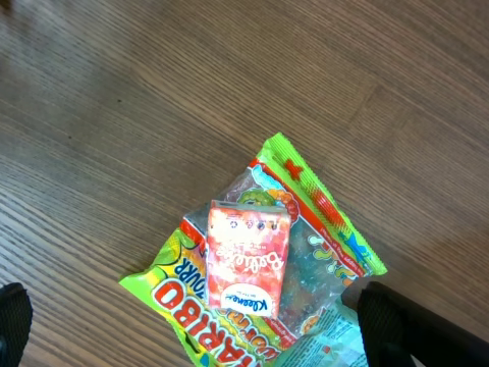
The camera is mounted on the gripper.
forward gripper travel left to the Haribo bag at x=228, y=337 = 4 inches
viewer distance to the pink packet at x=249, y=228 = 8 inches
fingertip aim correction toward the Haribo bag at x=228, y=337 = 1 inch to the right, then 6 inches down
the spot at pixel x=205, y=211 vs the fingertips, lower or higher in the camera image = higher
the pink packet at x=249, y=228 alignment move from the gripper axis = 1 inch right / 2 inches down
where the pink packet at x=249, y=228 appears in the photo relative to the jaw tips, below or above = above
